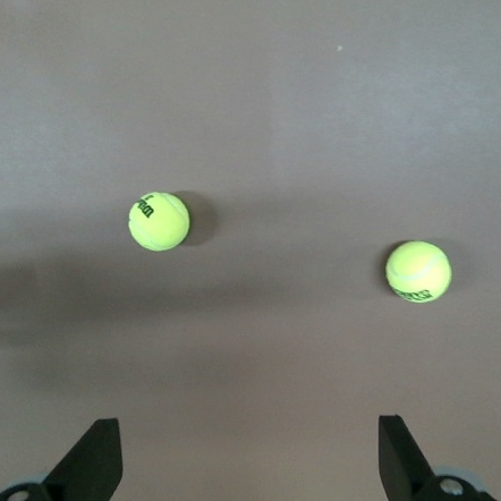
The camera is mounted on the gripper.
Q1. For a 0.1 m opening, is the yellow-green tennis ball at pixel x=418, y=271 narrow enough? Yes or no?
A1. Yes.

